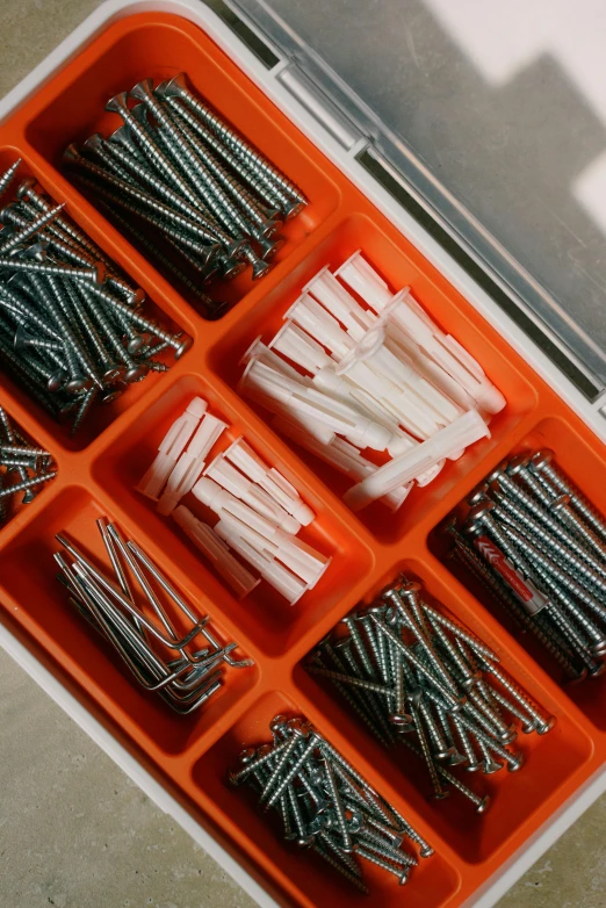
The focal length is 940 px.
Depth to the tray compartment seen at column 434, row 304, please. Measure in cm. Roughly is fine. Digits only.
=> 26
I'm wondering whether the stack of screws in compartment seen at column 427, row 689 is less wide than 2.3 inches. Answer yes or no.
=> yes
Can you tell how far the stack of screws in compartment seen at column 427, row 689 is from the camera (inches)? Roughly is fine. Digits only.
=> 10
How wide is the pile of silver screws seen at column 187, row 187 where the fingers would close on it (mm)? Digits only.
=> 41
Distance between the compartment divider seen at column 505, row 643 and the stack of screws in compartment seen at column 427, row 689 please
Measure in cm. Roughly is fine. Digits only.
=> 3
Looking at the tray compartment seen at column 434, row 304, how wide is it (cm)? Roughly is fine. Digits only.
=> 6
